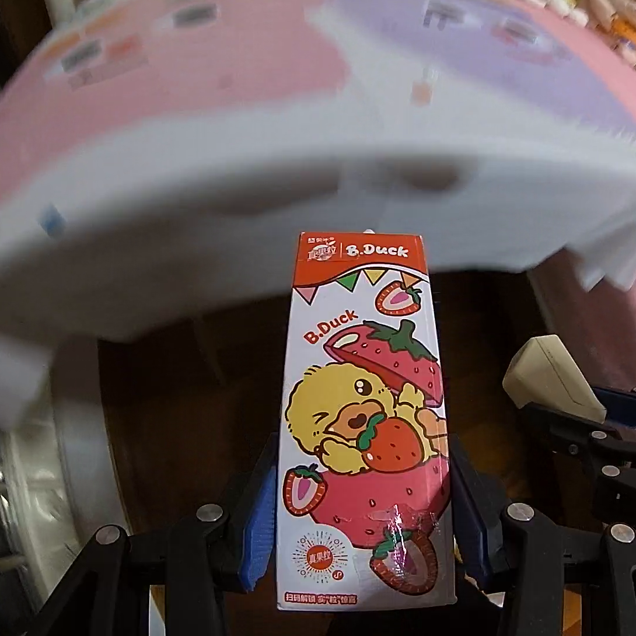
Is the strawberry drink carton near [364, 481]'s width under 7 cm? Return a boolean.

True

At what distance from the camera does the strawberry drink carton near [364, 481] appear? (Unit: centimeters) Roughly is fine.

~10 cm.

